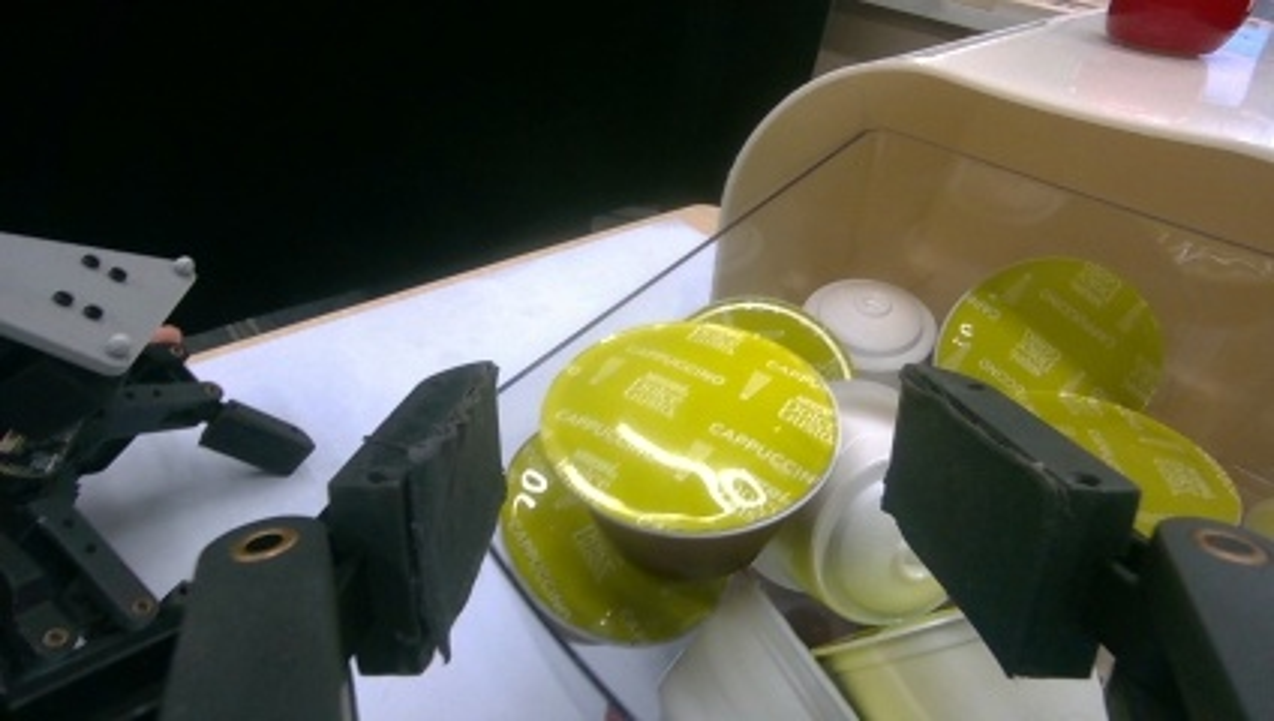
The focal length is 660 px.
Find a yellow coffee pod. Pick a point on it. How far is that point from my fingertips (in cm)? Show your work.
Where the fingertips would meet: pixel (687, 398), depth ≈ 11.2 cm
Yellow coffee pod: pixel (1050, 328), depth ≈ 16.4 cm
Ahead = object depth − fingertip depth = 16.4 − 11.2 = 5.2 cm
Right of the fingertips ≈ 9.6 cm
Down from the fingertips ≈ -1.4 cm
Total distance = √(ahead² + right² + down²) = √(5.2² + 9.6² + (-1.4)²) = 11.0 cm
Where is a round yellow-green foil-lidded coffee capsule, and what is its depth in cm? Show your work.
Pixel: (767, 316)
Edges: (716, 300), (848, 358)
Size in the image = √((848 − 716)² + (358 − 300)²) = 144 px
Physical size ≈ 3.6 cm
Distance = focal length × physical size / size in the image = 660 × 3.6 / 144 = 16.5 cm
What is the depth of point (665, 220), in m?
0.54
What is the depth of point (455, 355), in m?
0.38
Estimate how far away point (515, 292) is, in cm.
43.7
